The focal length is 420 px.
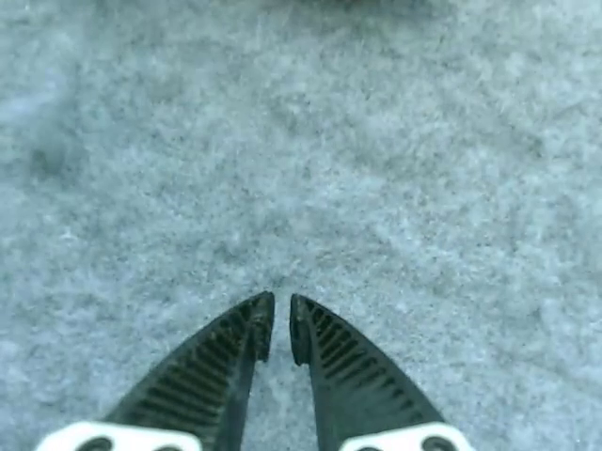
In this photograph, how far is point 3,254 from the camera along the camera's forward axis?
0.417 ft

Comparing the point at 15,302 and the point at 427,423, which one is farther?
the point at 15,302

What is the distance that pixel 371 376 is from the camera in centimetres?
9.1

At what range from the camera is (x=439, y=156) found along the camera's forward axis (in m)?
0.142

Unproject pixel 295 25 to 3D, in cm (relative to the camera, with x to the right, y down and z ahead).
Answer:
(-0.5, -6.8, 14.4)

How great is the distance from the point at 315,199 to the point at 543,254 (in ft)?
0.256

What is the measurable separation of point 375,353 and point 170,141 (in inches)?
3.57

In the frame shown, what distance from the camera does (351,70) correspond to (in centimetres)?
14.3

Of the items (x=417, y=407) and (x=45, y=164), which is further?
(x=45, y=164)

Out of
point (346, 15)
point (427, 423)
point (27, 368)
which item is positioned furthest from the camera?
point (346, 15)

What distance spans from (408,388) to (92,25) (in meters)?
0.143

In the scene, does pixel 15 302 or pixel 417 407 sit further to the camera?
pixel 15 302

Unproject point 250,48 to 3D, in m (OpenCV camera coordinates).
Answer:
(-0.020, -0.059, 0.141)

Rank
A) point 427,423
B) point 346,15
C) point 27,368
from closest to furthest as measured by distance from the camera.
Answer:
point 427,423, point 27,368, point 346,15

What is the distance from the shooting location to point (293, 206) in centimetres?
13.6

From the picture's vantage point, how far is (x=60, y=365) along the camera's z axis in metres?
0.125

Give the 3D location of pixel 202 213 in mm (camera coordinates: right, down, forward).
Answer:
(-34, -4, 134)

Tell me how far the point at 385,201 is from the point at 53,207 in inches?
4.07

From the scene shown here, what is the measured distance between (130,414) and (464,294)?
10.4 cm

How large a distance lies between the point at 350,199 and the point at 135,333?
0.078 metres

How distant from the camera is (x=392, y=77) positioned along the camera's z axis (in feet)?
0.473

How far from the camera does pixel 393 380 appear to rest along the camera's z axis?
0.090 m

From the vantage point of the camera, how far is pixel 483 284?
0.139 m
